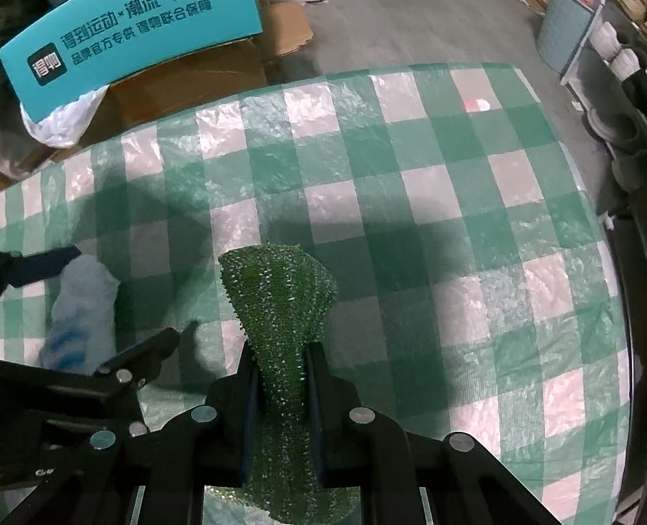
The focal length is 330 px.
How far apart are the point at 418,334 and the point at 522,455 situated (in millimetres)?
103

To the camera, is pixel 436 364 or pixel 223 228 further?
pixel 223 228

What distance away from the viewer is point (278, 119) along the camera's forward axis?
19.5 centimetres

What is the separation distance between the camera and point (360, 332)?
0.571 feet

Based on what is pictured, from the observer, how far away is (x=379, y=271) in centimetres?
18.1

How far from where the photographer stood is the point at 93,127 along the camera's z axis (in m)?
0.362

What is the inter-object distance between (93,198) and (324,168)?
165 mm

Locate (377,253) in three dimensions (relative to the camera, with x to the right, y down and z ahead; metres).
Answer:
(0.030, -0.005, 0.183)

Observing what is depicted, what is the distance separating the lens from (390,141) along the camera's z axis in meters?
0.194

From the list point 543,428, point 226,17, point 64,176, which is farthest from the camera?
point 226,17

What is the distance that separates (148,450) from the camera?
0.063m

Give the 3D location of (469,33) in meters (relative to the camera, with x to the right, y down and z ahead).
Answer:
(0.462, -0.678, 0.734)

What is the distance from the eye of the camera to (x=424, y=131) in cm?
19.3

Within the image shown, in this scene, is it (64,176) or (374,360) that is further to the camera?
(64,176)

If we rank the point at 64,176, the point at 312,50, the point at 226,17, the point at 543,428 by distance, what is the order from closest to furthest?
the point at 543,428 < the point at 64,176 < the point at 226,17 < the point at 312,50

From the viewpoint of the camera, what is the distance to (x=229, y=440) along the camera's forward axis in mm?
68

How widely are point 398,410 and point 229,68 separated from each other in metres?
0.433

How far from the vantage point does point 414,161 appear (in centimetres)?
19.1

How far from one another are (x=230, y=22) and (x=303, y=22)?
0.184 metres

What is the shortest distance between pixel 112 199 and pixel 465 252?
23.2cm

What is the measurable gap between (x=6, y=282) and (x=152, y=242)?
99mm

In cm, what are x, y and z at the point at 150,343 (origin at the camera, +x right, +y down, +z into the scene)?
(-8.2, 3.9, 13.8)

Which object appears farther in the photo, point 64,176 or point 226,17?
point 226,17
